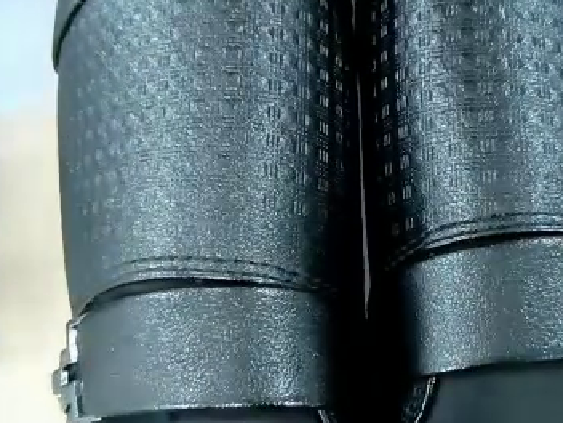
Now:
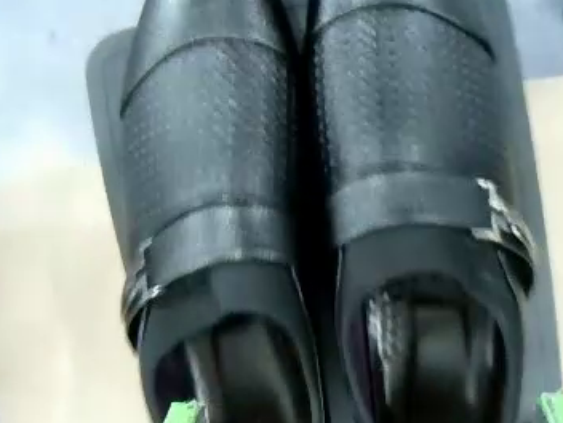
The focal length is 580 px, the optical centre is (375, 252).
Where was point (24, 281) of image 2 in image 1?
[38, 202]
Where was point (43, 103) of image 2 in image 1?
hidden
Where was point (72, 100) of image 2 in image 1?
hidden
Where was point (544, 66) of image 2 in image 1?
out of view
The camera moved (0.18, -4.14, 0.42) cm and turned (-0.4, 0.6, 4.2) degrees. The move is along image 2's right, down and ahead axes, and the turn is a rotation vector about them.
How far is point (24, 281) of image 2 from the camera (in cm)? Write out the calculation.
In image 1: (38, 202)
Lens distortion: too large to triangulate
Depth ~ 36.1 cm
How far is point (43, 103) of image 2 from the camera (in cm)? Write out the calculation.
In image 1: hidden, so can't triangulate
Depth ~ 114.9 cm
